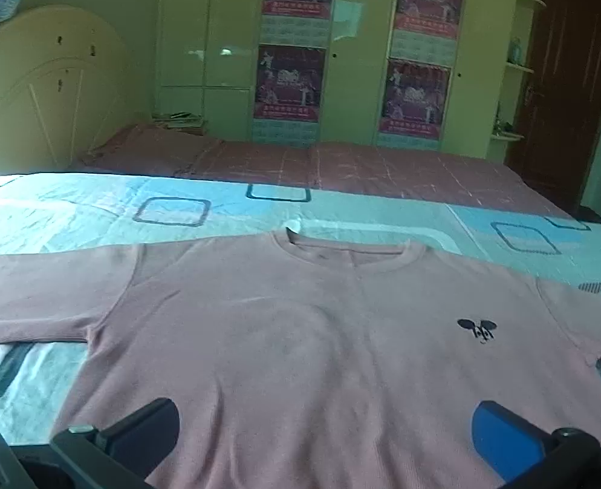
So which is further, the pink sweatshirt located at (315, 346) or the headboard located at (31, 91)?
headboard
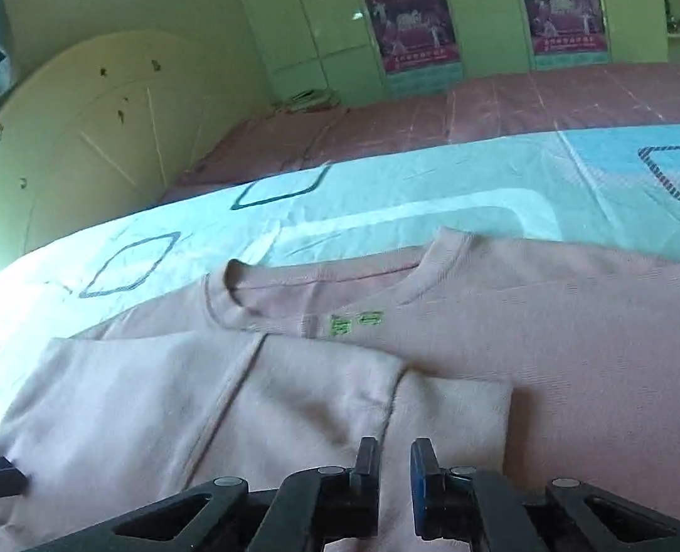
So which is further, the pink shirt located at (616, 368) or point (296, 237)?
point (296, 237)
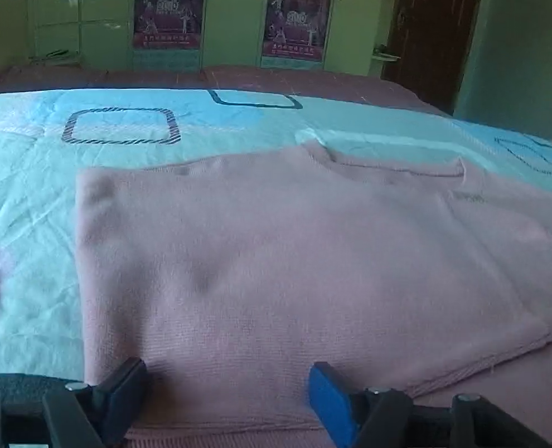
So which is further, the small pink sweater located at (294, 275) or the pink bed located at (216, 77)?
pink bed
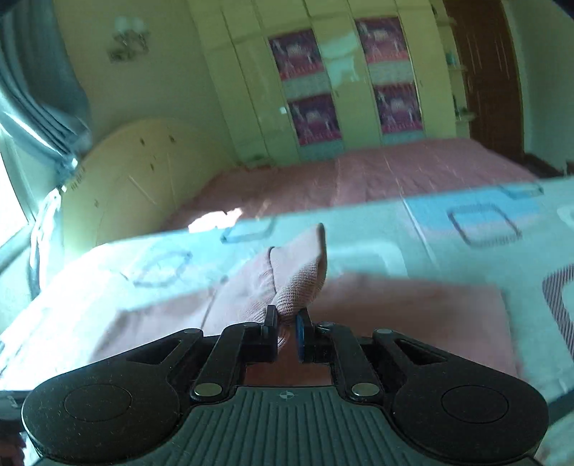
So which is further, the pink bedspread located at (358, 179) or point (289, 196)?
point (289, 196)
